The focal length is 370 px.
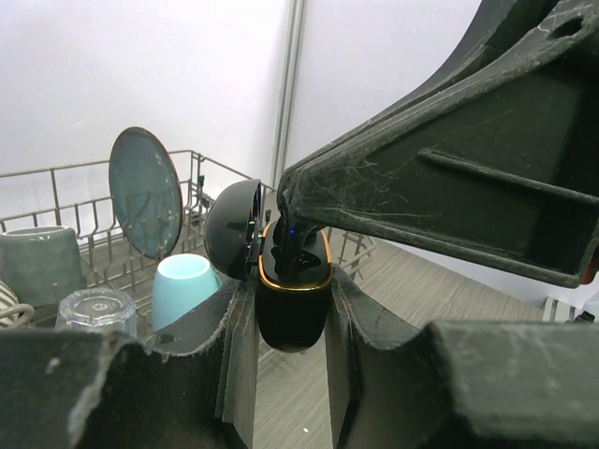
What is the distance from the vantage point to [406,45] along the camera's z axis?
0.761 metres

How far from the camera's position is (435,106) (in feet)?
0.295

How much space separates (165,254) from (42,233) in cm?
17.0

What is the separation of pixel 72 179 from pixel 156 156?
0.211 meters

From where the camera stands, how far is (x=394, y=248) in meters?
0.835

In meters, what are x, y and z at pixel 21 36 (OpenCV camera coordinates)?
(-0.394, -0.269, 0.513)

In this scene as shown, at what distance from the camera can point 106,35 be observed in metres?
0.596

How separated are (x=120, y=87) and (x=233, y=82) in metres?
0.264

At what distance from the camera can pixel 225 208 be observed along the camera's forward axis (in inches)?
4.27

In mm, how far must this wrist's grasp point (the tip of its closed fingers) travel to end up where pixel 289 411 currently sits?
339

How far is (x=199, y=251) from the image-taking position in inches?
27.47

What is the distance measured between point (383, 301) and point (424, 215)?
577 millimetres

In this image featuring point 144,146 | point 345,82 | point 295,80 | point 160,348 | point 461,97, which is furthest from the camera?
point 295,80

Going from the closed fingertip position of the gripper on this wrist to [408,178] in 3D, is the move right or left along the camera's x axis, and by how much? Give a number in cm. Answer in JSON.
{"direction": "right", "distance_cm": 3.1}

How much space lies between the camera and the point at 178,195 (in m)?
0.510

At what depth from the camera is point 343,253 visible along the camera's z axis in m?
0.777

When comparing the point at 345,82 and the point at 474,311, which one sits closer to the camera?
the point at 474,311

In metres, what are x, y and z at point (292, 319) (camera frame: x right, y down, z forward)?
(-0.002, 0.028, 0.112)

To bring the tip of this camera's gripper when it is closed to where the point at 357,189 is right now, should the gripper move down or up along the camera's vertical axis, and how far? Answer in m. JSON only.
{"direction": "up", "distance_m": 0.027}

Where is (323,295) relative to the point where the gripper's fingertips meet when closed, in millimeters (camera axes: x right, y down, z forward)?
(10, 2, -39)

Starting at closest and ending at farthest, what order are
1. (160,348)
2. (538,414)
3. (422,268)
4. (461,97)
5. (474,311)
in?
(538,414)
(160,348)
(461,97)
(474,311)
(422,268)

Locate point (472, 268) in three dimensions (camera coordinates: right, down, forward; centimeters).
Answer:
(36.4, 9.0, 77.5)

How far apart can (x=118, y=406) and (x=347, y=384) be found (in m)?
0.050

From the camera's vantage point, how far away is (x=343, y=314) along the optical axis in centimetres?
9.0

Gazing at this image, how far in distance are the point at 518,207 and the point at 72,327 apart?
362 millimetres

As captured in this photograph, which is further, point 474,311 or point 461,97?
point 474,311

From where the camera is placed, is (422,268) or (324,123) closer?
(422,268)
